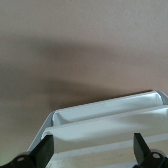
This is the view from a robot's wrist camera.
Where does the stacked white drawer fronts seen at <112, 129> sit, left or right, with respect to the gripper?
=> right
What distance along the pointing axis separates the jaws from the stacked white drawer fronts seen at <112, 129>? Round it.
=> about 10 cm
